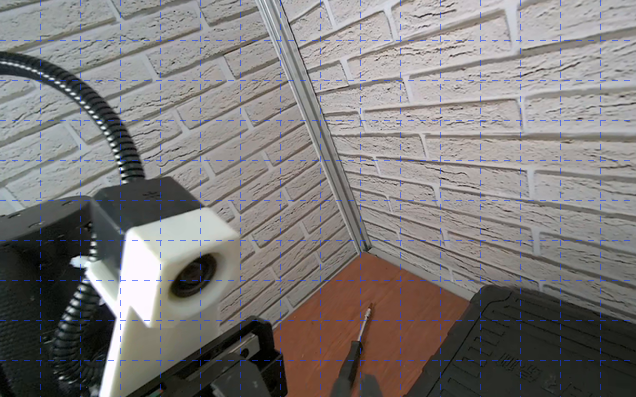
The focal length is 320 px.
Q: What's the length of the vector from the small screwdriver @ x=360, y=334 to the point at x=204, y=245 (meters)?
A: 0.571 meters.
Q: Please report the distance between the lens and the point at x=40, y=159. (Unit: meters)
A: 0.559 meters.
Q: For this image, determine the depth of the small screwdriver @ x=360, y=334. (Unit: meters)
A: 0.616 meters.
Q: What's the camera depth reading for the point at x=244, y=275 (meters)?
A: 0.751 meters.
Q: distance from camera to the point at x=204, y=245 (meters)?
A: 0.111 meters.
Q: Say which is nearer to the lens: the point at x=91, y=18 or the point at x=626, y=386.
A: The point at x=626, y=386.
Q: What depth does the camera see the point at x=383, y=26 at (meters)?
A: 0.487 meters.
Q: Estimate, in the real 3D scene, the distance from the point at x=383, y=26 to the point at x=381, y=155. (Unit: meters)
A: 0.229 meters.
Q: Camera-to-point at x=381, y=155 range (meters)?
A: 0.649 meters.
